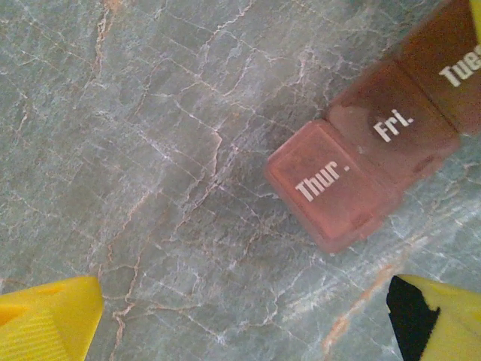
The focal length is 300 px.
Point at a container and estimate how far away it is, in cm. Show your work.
Pixel: (353, 177)
Opposite edges: (355, 82), (435, 170)
Size in pixels = √((435 - 355)² + (170 - 82)²) = 119 px
True size ≈ 4.0 cm
Distance = focal length · true size / size in pixels = 300 · 4.0 / 119 = 10.1 cm
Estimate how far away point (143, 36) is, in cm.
12.4
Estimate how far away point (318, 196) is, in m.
0.10
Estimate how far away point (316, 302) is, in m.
0.14
